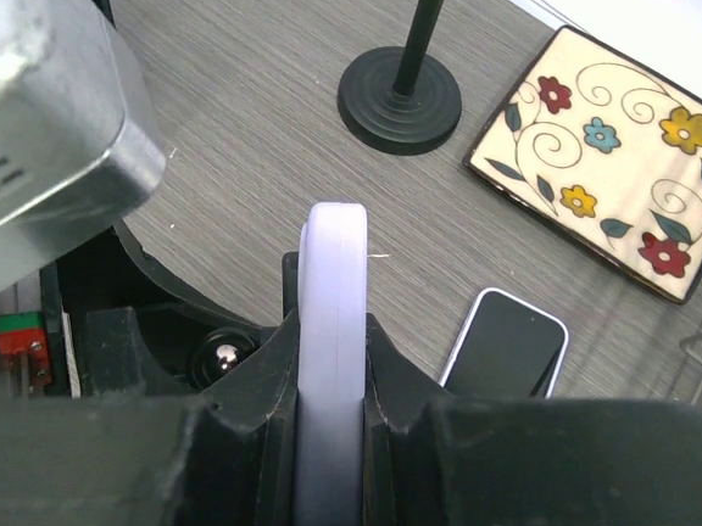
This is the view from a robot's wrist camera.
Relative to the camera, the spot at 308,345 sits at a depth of 0.092 m.
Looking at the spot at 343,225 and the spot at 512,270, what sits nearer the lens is the spot at 343,225.
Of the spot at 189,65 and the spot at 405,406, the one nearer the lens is the spot at 405,406.
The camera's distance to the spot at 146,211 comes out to 0.368 m.
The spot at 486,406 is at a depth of 0.033 m.
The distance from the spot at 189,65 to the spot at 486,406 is 0.459 m.
